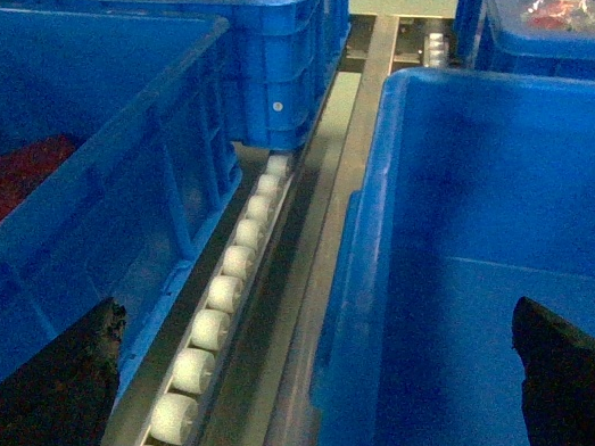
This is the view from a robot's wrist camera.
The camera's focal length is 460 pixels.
1. If this photo were rotated 360 degrees, which side would the blue crate near (x=494, y=198) be on, left or right?
A. right B. left
A
2. Which edge of the photo, left or right, is the white roll farther from?
A. right B. left
A
